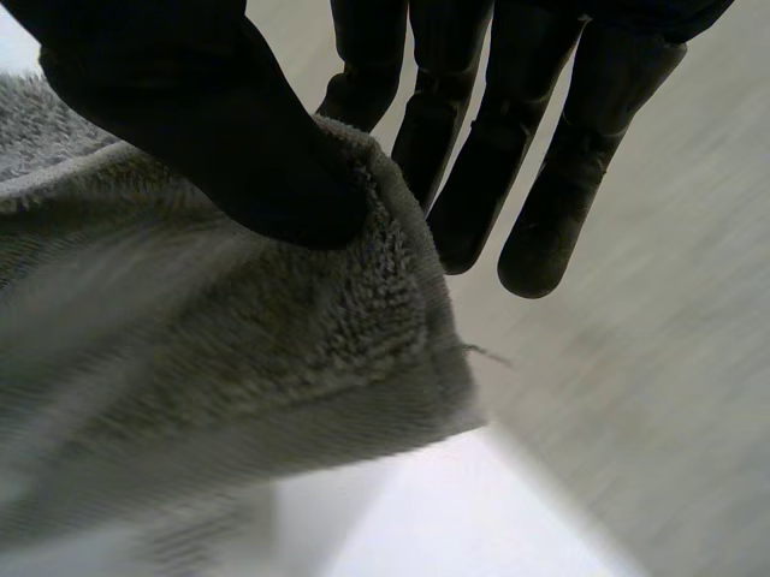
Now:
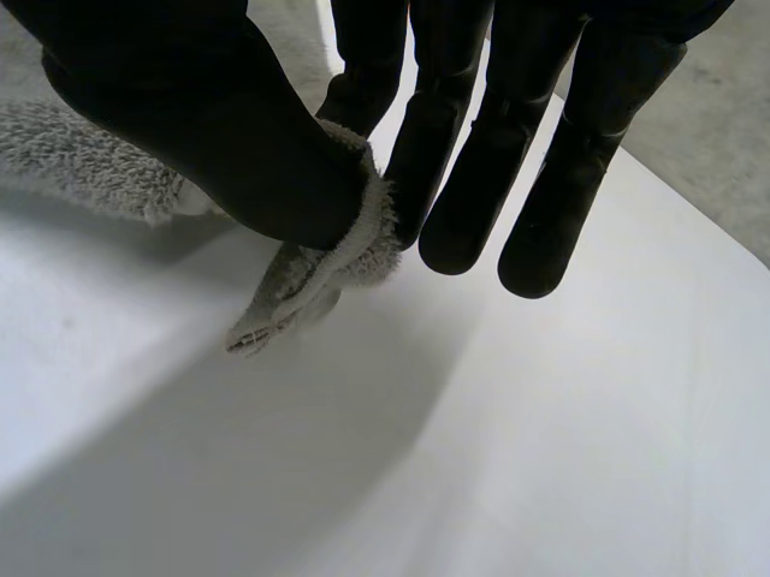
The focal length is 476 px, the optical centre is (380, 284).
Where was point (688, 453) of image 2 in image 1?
out of view
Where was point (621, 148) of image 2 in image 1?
[492, 443]
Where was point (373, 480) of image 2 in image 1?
out of view
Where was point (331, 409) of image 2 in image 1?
out of view
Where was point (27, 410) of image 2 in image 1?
out of view
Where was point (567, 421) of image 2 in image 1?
out of view
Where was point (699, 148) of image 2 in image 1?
[566, 455]
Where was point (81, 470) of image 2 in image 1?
out of view
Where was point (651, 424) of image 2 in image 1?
out of view
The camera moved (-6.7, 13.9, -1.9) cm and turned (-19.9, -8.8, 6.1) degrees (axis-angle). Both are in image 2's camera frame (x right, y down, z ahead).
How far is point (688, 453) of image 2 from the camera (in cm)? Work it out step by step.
Match in image 1: out of view, so can't triangulate
Estimated depth ≈ 26.6 cm
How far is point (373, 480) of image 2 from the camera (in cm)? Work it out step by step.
Match in image 1: out of view, so can't triangulate
Estimated depth ≈ 16.5 cm
